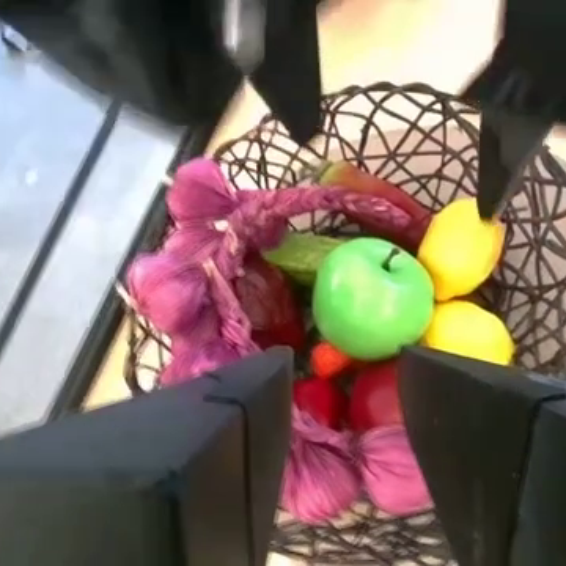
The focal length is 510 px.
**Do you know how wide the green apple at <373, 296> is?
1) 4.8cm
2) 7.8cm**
2

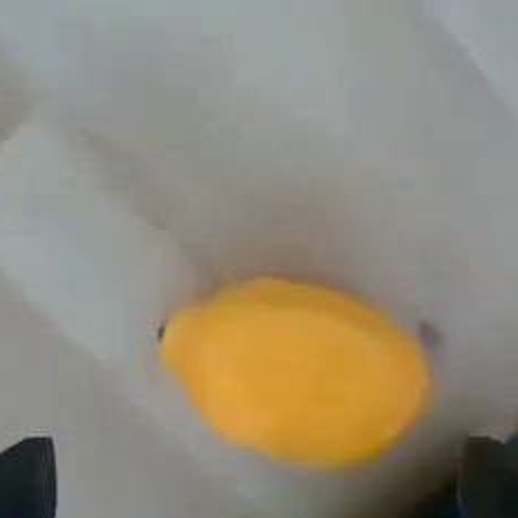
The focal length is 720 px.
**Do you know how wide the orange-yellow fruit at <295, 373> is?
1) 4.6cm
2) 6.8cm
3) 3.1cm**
1

